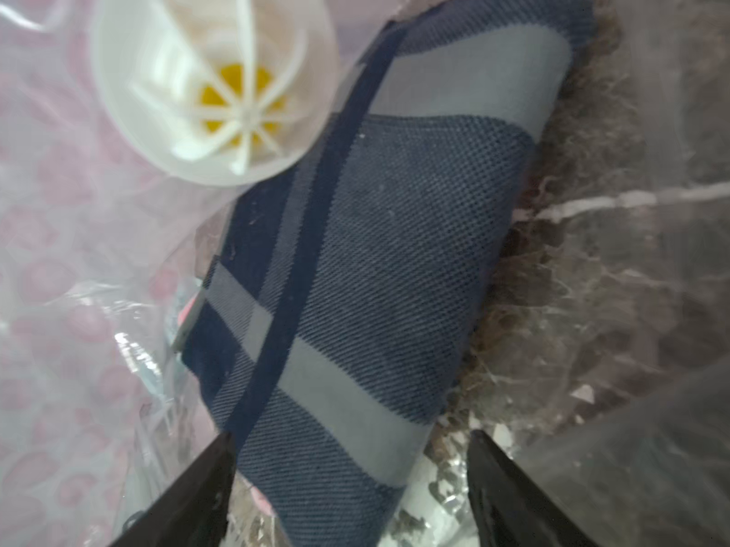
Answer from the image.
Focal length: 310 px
- the point at (63, 320) distance from lens: 45.1 centimeters
- the point at (199, 320) depth: 24.5 centimeters
- which nearer the point at (651, 300) or the point at (329, 266): the point at (651, 300)
- lens-to-point at (163, 270) distance: 52.7 centimeters
